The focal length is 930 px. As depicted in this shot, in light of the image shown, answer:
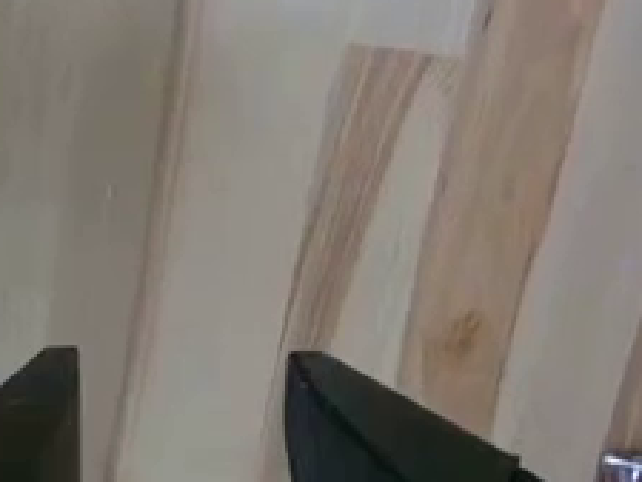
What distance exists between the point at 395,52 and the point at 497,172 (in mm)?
58

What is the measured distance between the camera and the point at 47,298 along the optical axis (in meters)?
0.326

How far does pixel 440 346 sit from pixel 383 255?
4.3 cm

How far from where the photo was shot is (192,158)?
1.065 ft

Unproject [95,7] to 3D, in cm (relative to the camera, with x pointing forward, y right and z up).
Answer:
(30.4, -7.6, 7.9)

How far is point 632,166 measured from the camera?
0.361 m

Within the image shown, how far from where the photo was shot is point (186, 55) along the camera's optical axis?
0.315 m

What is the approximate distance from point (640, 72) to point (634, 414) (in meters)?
0.130

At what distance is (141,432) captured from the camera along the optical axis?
0.348 m

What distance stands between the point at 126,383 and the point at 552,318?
159mm

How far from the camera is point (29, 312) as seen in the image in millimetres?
326

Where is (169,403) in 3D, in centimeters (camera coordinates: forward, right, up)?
(34.7, -5.7, -6.1)

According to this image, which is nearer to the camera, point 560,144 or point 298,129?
point 298,129

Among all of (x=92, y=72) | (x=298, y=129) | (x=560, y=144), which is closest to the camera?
(x=92, y=72)

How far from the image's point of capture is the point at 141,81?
31.4 centimetres

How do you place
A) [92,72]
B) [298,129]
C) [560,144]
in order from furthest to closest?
1. [560,144]
2. [298,129]
3. [92,72]

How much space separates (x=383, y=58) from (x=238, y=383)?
12.9 centimetres

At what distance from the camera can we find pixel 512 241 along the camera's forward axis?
0.359 metres

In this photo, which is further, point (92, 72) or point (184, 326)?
point (184, 326)

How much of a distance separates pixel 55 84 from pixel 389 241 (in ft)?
0.434

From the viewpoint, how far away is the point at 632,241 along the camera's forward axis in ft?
1.209

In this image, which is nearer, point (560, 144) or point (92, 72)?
point (92, 72)

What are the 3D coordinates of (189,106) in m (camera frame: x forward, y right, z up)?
(0.320, -0.046, 0.047)
